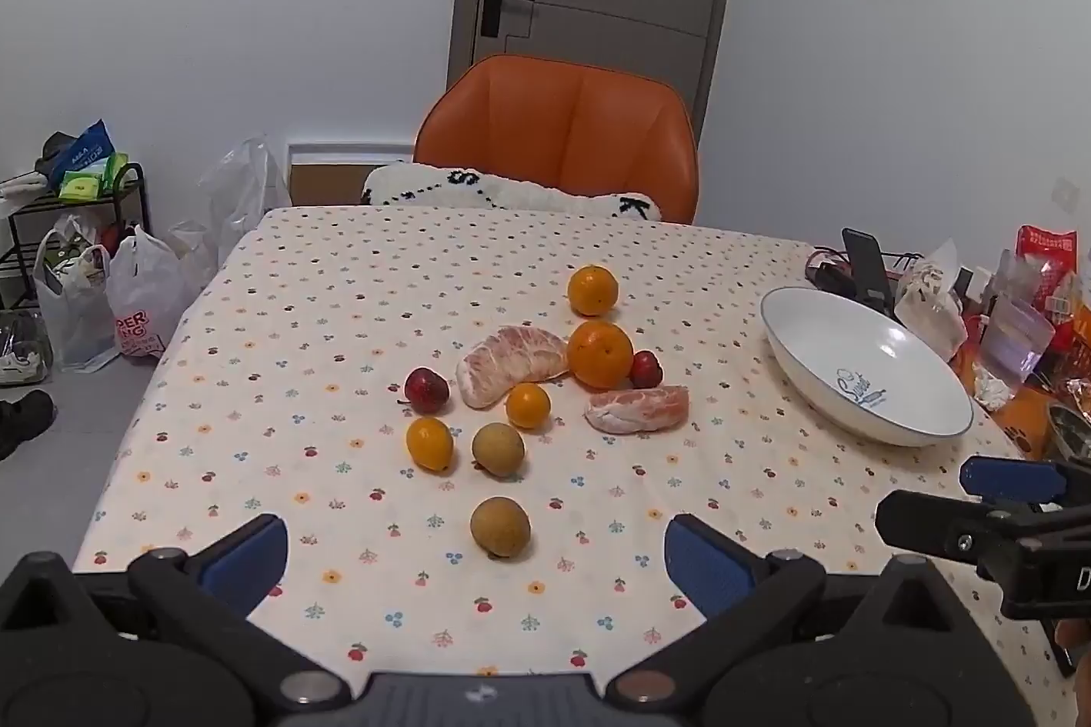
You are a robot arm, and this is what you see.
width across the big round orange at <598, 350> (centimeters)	4
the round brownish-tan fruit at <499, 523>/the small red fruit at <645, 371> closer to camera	round brownish-tan fruit
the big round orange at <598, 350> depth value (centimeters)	35
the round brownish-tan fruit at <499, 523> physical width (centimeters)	3
